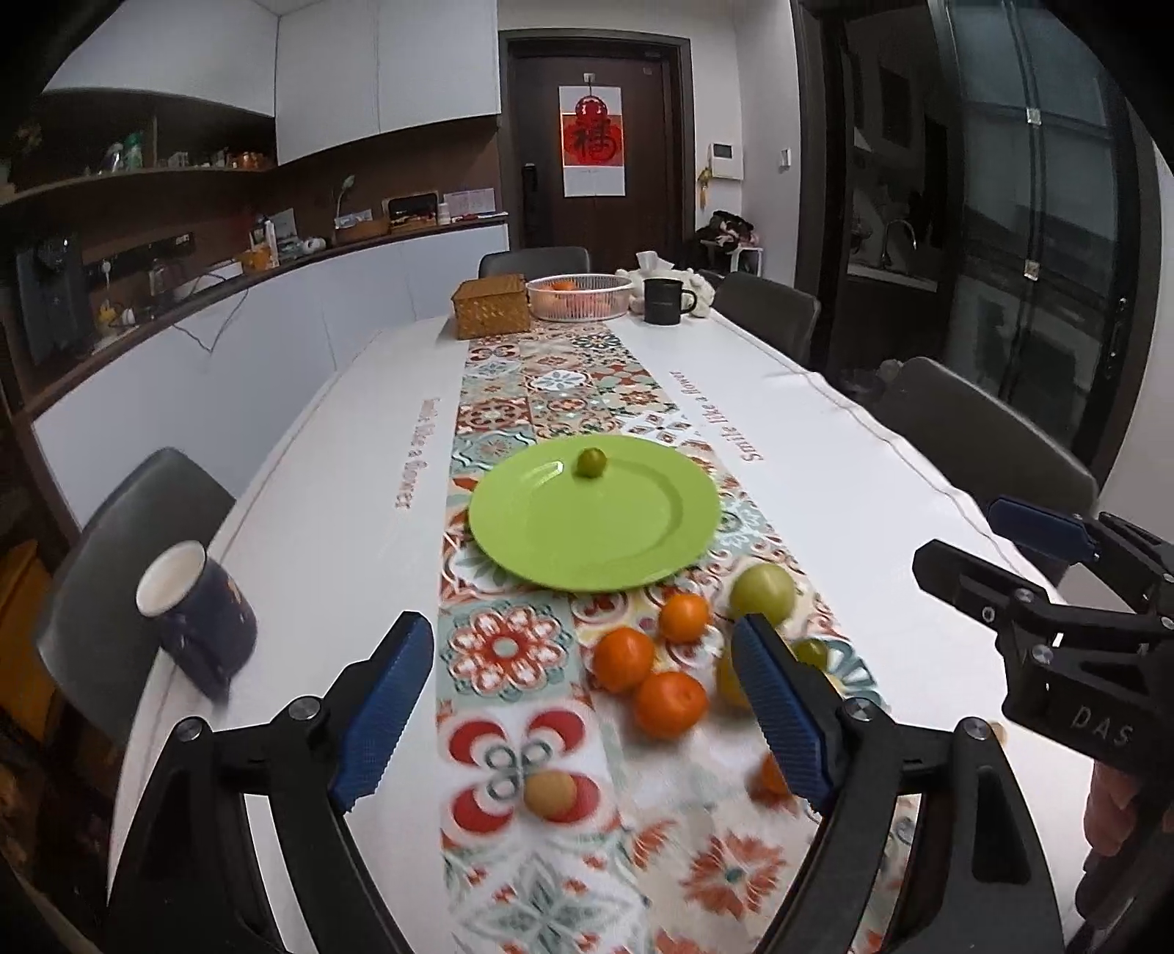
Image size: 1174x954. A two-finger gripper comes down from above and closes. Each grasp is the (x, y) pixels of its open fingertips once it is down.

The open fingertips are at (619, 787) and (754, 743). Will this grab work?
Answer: No

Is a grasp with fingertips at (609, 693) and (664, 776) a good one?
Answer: No

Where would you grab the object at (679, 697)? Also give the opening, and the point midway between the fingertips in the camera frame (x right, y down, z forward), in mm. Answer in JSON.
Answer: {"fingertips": [[617, 704], [719, 727]], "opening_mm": 62, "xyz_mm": [50, 127, 238]}

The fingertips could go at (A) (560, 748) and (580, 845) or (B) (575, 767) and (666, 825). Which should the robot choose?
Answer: A

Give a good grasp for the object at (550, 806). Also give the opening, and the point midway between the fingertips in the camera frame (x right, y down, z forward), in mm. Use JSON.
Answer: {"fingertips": [[508, 811], [595, 784]], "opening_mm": 50, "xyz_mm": [-16, 160, 203]}

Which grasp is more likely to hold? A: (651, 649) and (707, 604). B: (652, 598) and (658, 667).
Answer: A

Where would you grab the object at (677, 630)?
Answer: [[643, 621], [721, 635]]

